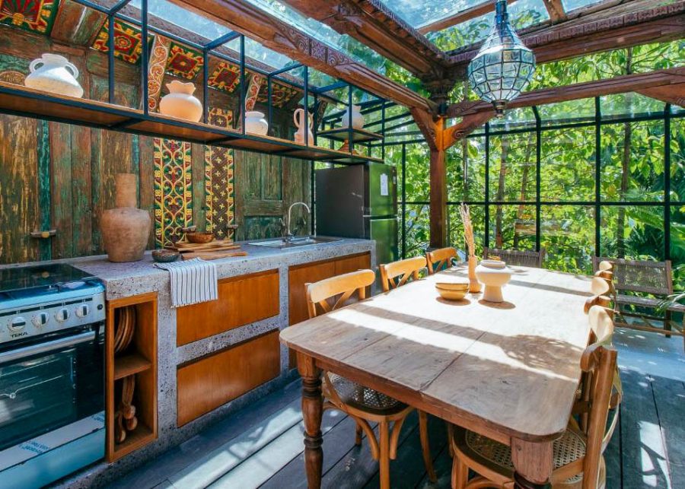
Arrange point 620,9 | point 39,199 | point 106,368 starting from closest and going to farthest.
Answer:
point 106,368 → point 39,199 → point 620,9

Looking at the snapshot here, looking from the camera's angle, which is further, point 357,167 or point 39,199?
point 357,167

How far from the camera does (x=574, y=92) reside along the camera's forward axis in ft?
10.5

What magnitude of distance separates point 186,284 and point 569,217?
196 inches

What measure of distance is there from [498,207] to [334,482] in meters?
3.85

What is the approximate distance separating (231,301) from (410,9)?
2.60 metres

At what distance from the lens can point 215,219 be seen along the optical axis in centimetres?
328

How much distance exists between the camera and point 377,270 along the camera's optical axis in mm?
3742

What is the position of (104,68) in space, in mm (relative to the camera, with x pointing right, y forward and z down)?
(-1634, 2551, -1213)

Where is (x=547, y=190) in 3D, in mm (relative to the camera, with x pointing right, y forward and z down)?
(2828, 5117, -745)

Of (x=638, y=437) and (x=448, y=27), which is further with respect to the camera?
(x=448, y=27)

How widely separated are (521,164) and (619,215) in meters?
1.31

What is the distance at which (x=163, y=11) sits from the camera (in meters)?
2.60

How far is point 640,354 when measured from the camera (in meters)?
3.09

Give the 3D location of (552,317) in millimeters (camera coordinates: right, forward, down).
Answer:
(983, 1740, 343)

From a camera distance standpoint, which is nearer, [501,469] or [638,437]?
[501,469]

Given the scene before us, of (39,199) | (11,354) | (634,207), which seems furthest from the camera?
(634,207)

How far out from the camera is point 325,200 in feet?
13.2

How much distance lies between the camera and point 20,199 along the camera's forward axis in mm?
2227

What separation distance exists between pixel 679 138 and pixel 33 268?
21.8 feet

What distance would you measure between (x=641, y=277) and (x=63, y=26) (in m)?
4.92

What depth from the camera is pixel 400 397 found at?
119 cm

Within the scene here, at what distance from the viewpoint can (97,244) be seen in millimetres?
2559
